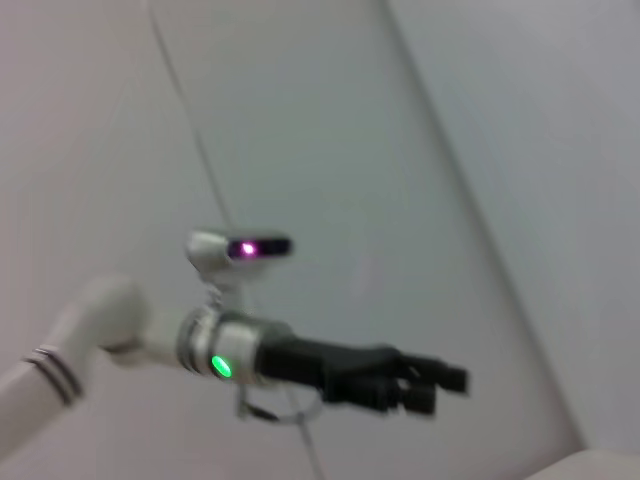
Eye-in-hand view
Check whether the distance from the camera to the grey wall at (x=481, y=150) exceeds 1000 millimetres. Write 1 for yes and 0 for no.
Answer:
0
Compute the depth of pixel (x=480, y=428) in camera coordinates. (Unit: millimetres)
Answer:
Pixel (x=480, y=428) sits about 852 millimetres away.
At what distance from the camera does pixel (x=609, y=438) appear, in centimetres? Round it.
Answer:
I'd estimate 78 centimetres.
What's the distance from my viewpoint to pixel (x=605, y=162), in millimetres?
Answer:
Roughly 650 millimetres.
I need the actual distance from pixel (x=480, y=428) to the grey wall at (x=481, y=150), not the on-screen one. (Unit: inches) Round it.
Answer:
Around 15 inches, point to point.
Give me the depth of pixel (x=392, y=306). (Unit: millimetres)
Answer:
864 millimetres from the camera.
